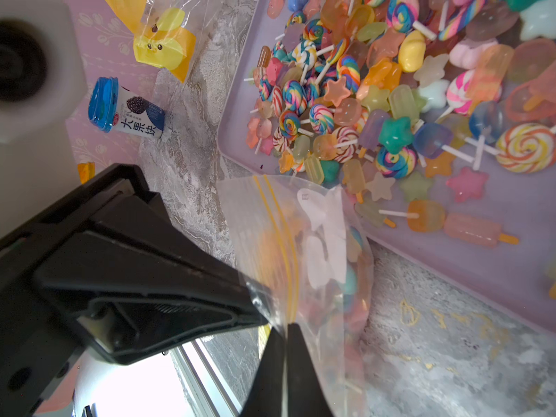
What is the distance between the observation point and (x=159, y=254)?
96 mm

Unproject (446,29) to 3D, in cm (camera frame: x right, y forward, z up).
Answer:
(10.5, 14.2, 10.4)

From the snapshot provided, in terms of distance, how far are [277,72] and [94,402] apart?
32.45 inches

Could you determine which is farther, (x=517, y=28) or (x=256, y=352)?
(x=256, y=352)

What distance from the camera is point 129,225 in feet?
0.325

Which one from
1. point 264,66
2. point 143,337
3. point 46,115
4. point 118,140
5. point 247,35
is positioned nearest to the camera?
point 46,115

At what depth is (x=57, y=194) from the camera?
108 mm

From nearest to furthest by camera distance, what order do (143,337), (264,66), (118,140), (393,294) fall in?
1. (143,337)
2. (393,294)
3. (264,66)
4. (118,140)

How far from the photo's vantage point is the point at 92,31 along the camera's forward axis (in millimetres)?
516

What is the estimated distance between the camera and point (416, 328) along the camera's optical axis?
0.540ft

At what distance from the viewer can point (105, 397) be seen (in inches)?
21.52

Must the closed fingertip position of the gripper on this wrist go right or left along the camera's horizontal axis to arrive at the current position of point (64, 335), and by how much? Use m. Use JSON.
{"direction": "left", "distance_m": 0.091}

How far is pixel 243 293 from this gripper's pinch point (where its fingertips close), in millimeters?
24

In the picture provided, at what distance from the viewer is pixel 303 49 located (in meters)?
0.212

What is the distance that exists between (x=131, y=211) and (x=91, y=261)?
2.5cm

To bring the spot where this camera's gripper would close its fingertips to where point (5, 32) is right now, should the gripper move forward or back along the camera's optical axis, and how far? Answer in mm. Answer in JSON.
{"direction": "back", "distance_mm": 38}

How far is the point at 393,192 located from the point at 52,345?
0.207 m

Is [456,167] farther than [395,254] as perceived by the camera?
No

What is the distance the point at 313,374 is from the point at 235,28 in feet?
1.406

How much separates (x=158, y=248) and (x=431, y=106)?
0.620 feet

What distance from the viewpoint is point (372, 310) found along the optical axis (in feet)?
0.607

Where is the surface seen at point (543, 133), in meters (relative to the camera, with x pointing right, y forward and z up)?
(0.143, 0.123, 0.038)

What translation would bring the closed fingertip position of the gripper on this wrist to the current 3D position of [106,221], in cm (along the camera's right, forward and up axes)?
(-7.2, 0.1, 4.4)

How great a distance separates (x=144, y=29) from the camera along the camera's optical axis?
14.41 inches

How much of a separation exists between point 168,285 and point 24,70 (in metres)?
0.073

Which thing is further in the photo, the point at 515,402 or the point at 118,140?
the point at 118,140

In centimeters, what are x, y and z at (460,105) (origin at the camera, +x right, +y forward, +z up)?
(12.1, 15.2, 6.4)
